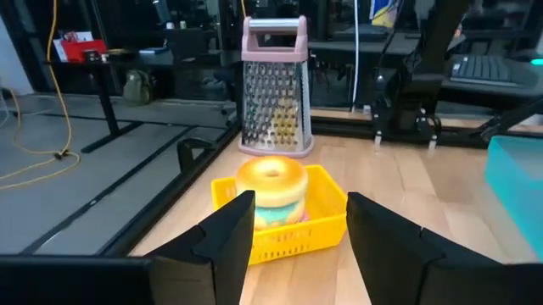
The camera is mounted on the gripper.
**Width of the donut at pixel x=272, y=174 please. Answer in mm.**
About 78mm, judging by the image.

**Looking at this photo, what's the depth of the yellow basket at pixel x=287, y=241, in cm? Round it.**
The yellow basket at pixel x=287, y=241 sits about 29cm away.

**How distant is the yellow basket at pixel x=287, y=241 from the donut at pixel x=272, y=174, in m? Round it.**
Close to 0.07m.

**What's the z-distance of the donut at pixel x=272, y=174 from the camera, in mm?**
307mm or so.

